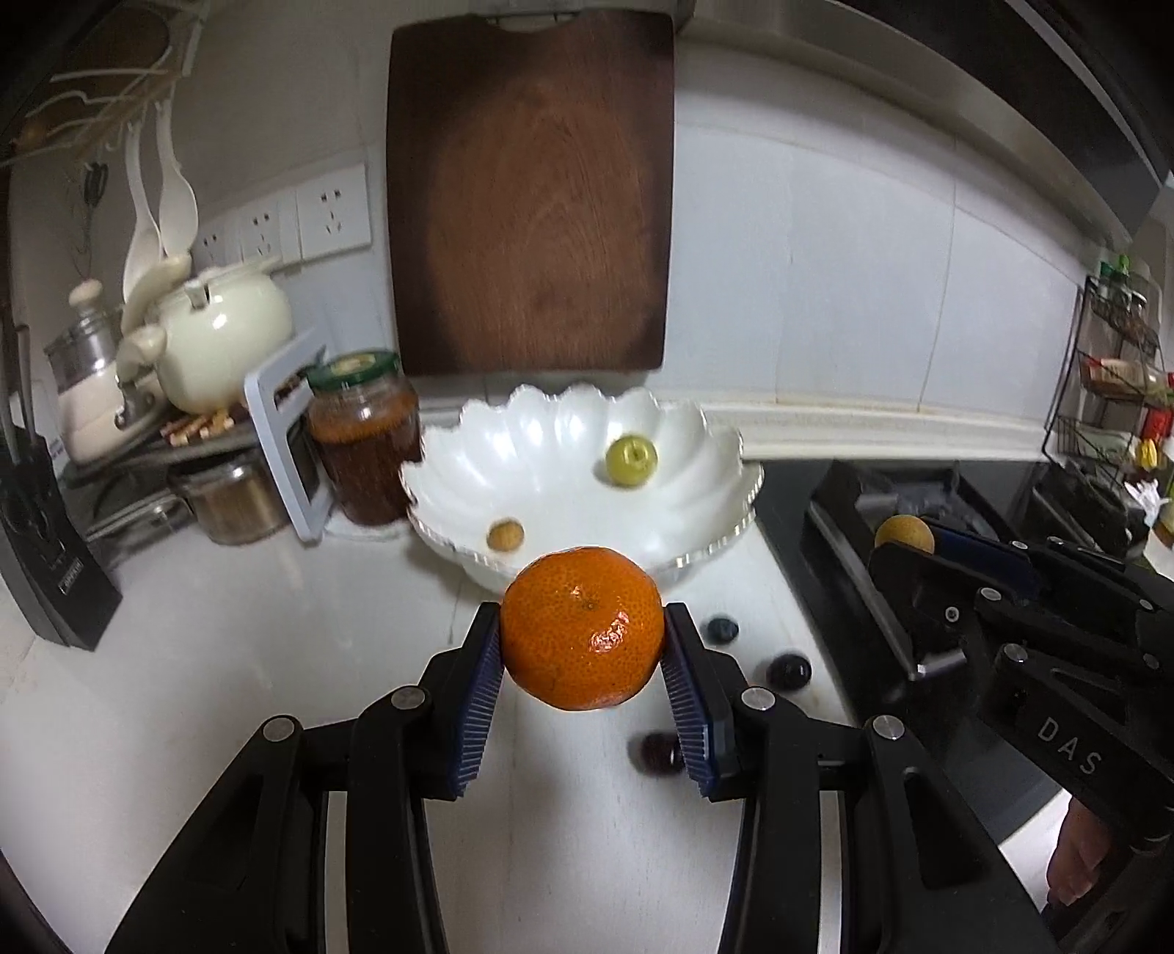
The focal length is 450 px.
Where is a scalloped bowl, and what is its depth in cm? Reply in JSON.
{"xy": [704, 440], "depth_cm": 41.1}
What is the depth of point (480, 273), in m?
0.38
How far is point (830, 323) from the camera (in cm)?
44.4
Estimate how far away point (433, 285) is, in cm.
38.0
